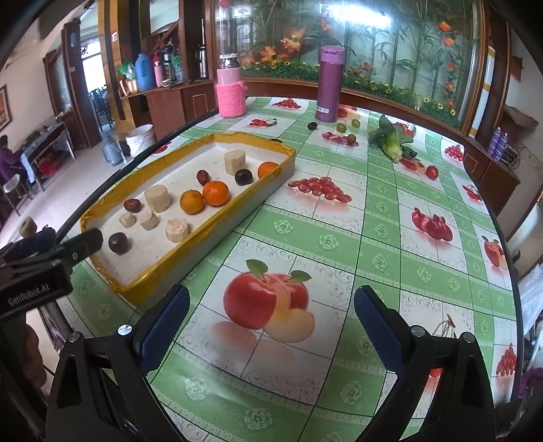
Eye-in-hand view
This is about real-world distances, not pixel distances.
Straight-line distance, the point at (203, 53) to the point at (221, 218)? Tell me briefly.

About 164.9 cm apart.

In this picture, how far from the camera is the point at (221, 218)? Tell me briefly.

Looks like 20.1 cm.

how far is it the point at (235, 401) to the point at (436, 158)
Tell me briefly.

About 68.2 cm.

The point at (235, 401) or the point at (436, 158): which one is nearer the camera? Answer in a sentence.

The point at (235, 401) is closer.

How far does the camera sit from the point at (245, 185)? Answer in a sentence.

That's 30.5 cm.

